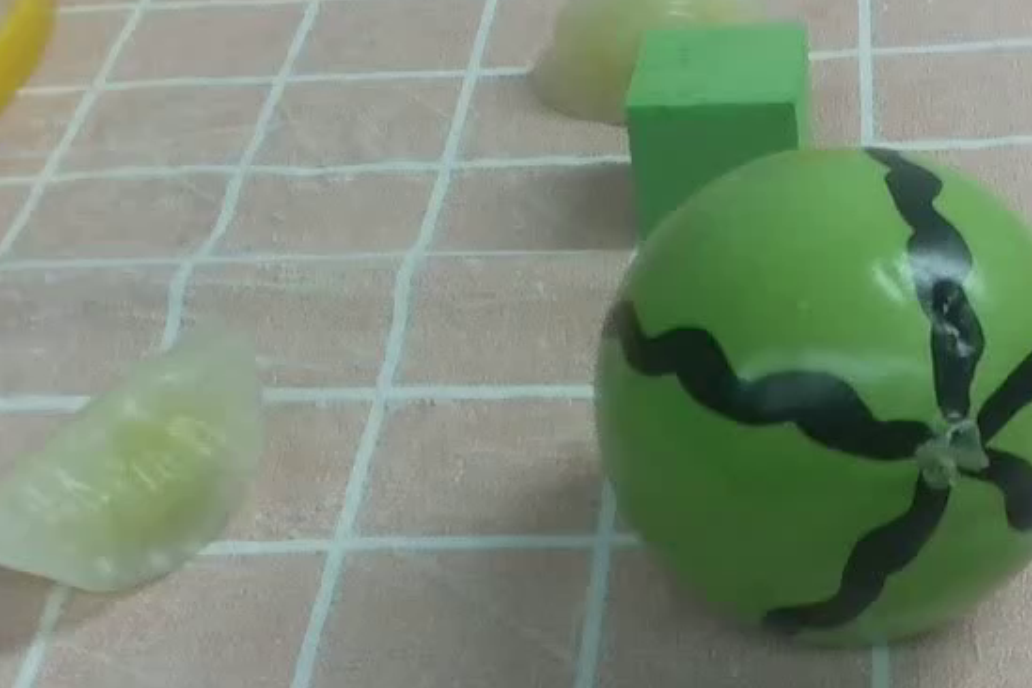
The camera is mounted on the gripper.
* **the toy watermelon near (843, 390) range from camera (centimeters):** 23.3
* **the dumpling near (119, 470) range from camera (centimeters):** 30.8
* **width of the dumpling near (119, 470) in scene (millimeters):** 34
